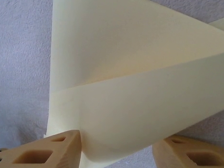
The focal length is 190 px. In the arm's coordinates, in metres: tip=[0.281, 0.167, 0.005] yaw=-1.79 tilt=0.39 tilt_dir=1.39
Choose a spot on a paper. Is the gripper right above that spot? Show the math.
Paper: at (125, 66)
Where the gripper would land: (120, 138)
Gap right in the image ≈ 0.002 m
Gap up in the image ≈ 0.040 m
Image right, in the arm's axes = (cos(yaw), sin(yaw)) = (cos(-1.79), sin(-1.79)) = (-0.217, -0.976)
Image up, in the arm's axes = (-sin(yaw), cos(yaw)) = (0.976, -0.217)
Move = gap right * image right + gap up * image up = 0.002 * (-0.217, -0.976) + 0.040 * (0.976, -0.217) = (0.039, -0.011) m
Target = tip + move = (0.281, 0.167) + (0.039, -0.011) = (0.320, 0.156) m
Length of the move = sqrt(0.039^2 + (-0.011)^2) = 0.041 m
Lined up (within 0.02 m)? 0.041 >= 0.02, so no
